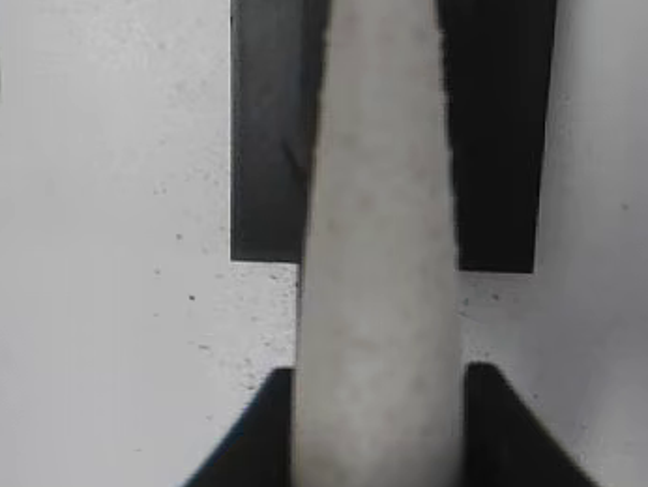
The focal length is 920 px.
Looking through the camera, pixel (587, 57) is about 22.1 centimeters away.
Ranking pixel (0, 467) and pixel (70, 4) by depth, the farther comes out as pixel (0, 467).
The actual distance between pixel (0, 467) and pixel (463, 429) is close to 20.3 centimeters.
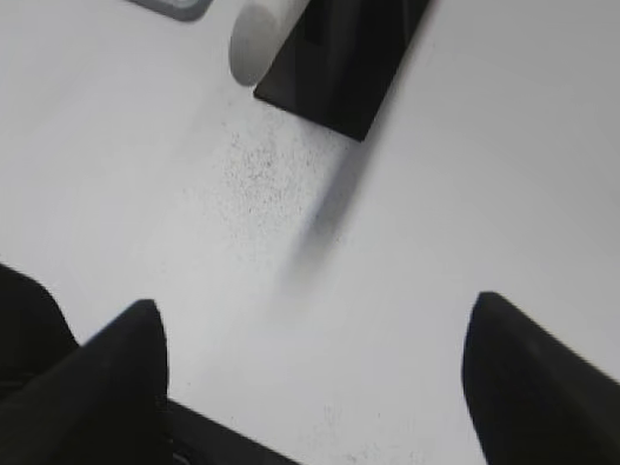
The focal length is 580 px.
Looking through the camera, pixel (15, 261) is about 32.9 centimeters away.
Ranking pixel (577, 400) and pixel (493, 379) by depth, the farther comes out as pixel (493, 379).
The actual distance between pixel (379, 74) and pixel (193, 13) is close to 13.2 centimeters.
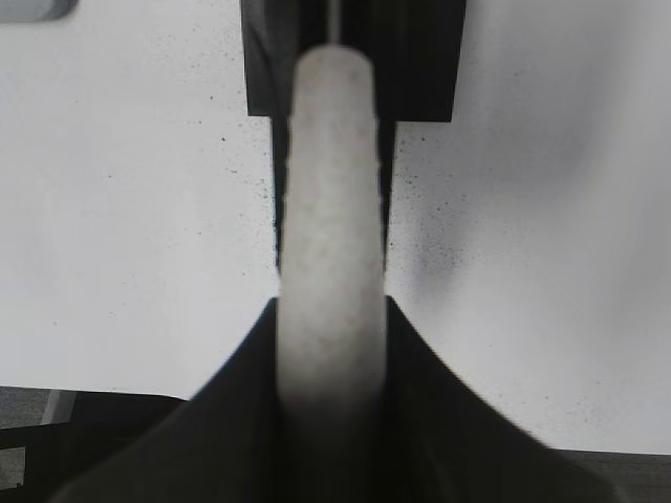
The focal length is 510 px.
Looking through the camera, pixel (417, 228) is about 22.6 centimeters away.
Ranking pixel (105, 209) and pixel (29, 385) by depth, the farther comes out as pixel (29, 385).
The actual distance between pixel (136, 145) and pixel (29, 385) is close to 16.5 centimeters.
